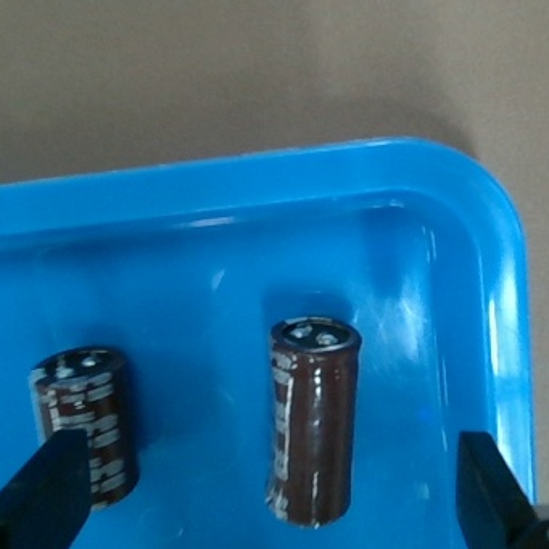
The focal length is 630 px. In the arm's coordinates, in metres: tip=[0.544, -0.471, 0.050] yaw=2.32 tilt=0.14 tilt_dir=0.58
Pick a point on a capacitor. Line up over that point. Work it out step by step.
Capacitor: pixel (314, 419)
Going straight down, the gripper lands at: (280, 415)
Offset right in the image ≈ 0.011 m
Offset up in the image ≈ 0.000 m
Image right, in the arm's axes = (cos(yaw), sin(yaw)) = (cos(2.32), sin(2.32)) = (-0.681, 0.732)
Image up, in the arm's axes = (-sin(yaw), cos(yaw)) = (-0.732, -0.681)
Move = offset right × image right + offset up × image up = 0.011 × (-0.681, 0.732) + 0.000 × (-0.732, -0.681) = (-0.007, 0.008) m
Goal = tip + move = (0.544, -0.471) + (-0.007, 0.008) = (0.537, -0.463) m
Length of the move = √((-0.007)² + 0.008²) = 0.011 m
Lined up before the move (within 0.02 m)? 0.011 < 0.02, so yes
